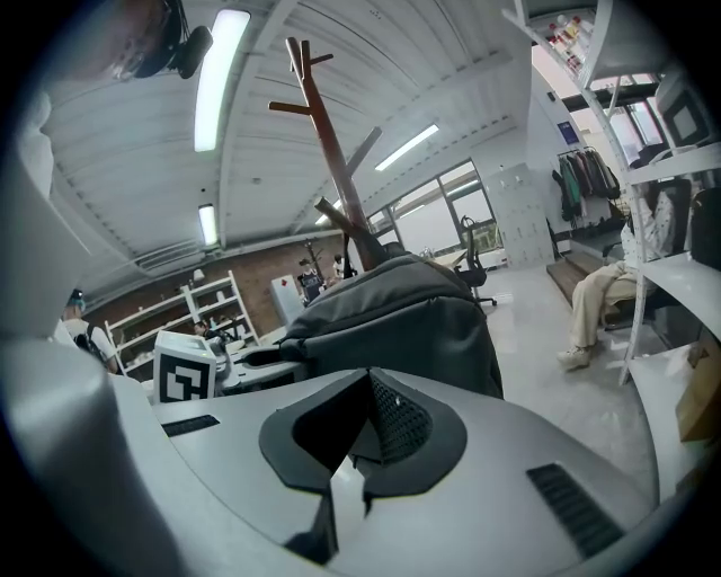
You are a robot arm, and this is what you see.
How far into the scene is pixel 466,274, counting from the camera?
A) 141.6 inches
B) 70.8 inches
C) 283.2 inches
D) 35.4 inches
B

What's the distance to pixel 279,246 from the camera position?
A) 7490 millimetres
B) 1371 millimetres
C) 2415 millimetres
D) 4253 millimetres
D

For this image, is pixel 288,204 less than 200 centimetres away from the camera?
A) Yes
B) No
B

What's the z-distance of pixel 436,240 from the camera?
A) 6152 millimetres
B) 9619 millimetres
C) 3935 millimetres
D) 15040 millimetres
C

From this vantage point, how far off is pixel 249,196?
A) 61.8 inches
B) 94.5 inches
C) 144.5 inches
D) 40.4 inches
B

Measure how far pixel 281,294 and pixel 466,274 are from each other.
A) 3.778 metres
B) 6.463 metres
A

